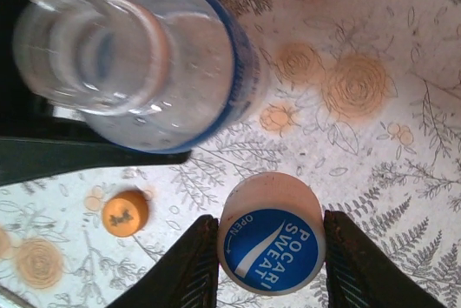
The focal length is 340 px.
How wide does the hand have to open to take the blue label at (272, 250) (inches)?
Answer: The blue label at (272, 250): about 1.0 inches.
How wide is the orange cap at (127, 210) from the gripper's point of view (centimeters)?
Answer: 3.2 centimeters or so.
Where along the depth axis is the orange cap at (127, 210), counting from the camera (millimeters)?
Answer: I'd estimate 232 millimeters.
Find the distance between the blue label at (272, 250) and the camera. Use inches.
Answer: About 3.4 inches.
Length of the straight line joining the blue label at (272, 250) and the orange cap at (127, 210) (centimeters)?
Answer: It's about 17.7 centimeters.
